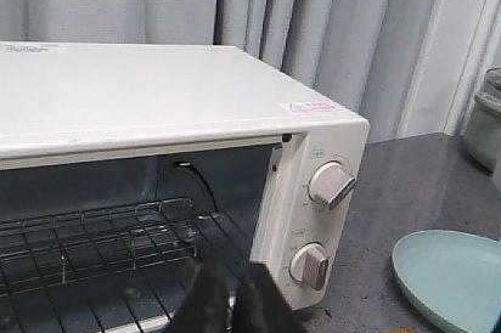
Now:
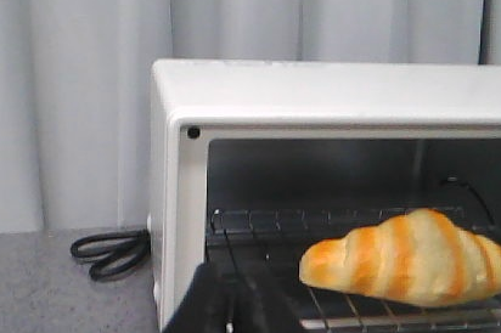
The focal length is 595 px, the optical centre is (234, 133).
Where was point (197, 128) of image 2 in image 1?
out of view
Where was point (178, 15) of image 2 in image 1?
out of view
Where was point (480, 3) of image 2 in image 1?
out of view
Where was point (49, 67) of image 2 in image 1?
out of view
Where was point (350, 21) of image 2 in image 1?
out of view
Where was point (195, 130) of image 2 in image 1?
out of view
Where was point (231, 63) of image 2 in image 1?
out of view
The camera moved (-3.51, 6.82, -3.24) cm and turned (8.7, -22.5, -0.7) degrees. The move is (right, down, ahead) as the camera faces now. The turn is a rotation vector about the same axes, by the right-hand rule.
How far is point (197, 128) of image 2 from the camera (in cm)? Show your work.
In image 1: out of view, so can't triangulate
Depth by eye ~ 36.6 cm
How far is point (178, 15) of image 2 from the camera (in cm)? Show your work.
In image 1: out of view, so can't triangulate
Depth by eye ~ 64.8 cm
